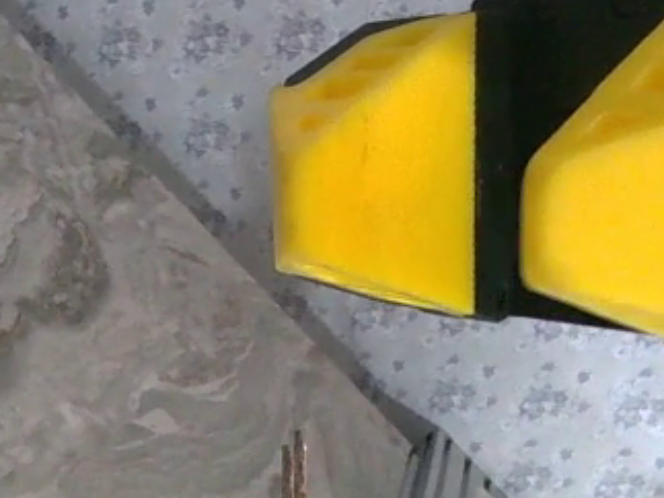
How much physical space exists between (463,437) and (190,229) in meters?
0.316

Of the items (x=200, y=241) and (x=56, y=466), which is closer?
(x=56, y=466)

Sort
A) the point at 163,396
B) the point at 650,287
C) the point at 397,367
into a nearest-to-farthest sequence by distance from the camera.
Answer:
the point at 650,287, the point at 163,396, the point at 397,367

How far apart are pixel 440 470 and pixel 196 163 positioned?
34.9 cm

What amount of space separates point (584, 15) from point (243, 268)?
0.603m

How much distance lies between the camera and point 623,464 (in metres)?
0.727

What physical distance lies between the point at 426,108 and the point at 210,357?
1.641 ft

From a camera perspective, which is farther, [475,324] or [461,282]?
[475,324]

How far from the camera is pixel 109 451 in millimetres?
476

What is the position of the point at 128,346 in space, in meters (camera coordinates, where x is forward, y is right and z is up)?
(0.550, -0.142, -0.068)

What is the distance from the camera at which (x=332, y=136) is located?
0.121 m

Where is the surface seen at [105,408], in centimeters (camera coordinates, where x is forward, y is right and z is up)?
(49.6, -14.3, -10.1)

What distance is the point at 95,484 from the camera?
45.2 cm

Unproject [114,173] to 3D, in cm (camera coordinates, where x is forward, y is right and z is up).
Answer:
(67.2, -18.4, 6.3)

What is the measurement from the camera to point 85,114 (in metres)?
0.693

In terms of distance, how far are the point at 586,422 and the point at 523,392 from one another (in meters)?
0.061

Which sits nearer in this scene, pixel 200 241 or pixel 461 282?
pixel 461 282

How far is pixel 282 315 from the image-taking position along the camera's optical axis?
736 millimetres

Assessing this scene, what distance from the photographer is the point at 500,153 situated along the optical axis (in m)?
0.157

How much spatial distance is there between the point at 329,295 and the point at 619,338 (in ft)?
0.812

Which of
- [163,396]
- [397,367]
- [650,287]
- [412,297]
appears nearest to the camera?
[650,287]

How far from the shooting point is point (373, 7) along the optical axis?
0.644 metres

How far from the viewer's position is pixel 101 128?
70.0 centimetres
